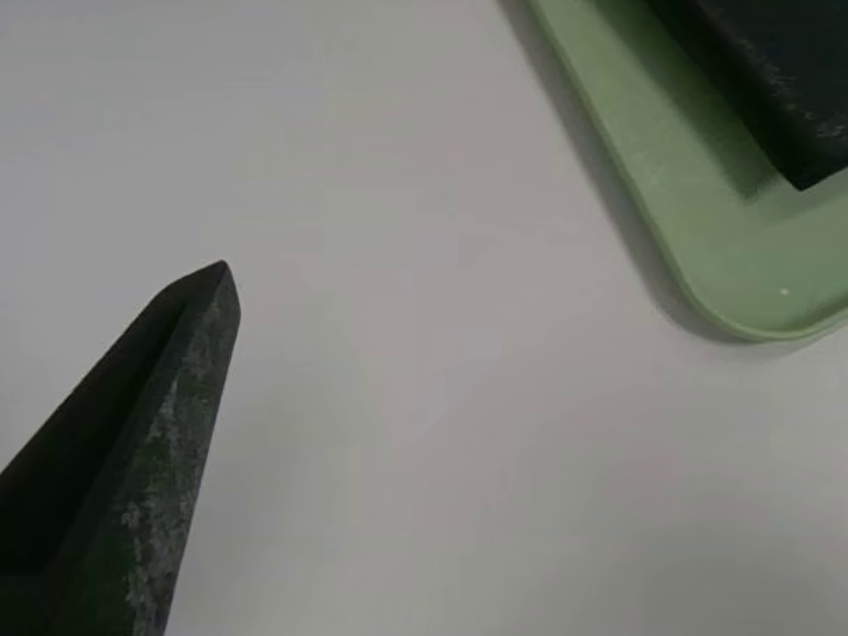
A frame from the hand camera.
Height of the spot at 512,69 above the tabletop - 0 centimetres
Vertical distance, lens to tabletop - 29 centimetres
